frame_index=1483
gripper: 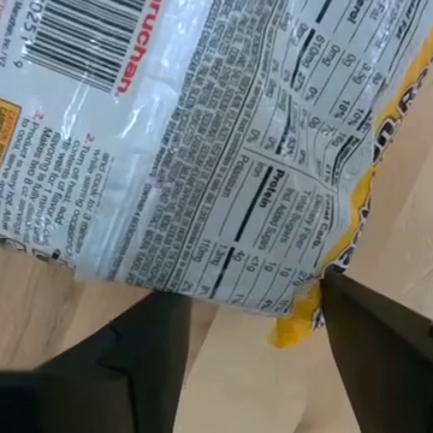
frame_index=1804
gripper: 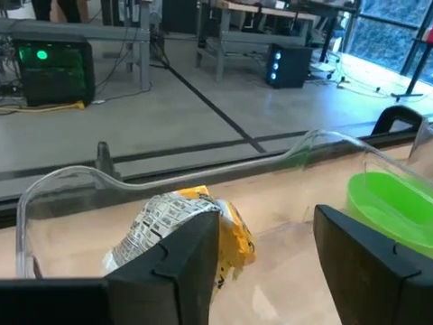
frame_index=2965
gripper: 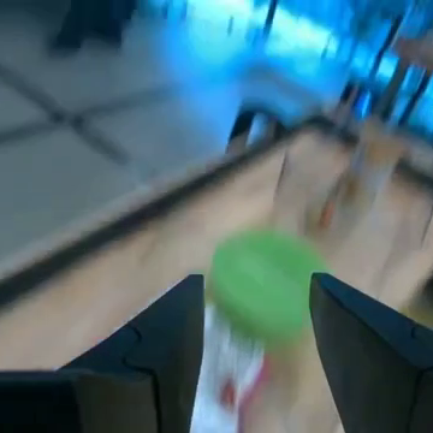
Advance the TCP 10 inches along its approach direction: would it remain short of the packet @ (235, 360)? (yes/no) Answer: no
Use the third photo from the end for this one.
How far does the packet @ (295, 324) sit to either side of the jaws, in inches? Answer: right: 0.3 inches
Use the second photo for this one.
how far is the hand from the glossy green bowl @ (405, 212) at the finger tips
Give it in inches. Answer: 12.2 inches
